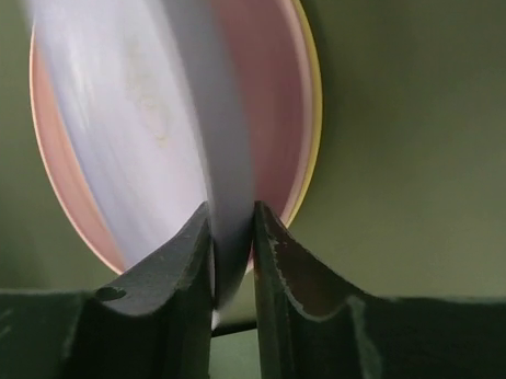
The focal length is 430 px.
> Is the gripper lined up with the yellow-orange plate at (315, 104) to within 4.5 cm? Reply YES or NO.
YES
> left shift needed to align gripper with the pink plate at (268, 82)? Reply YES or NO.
NO
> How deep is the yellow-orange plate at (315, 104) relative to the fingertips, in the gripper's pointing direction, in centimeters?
4.2 cm
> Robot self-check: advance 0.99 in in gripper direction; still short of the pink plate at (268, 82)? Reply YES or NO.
YES
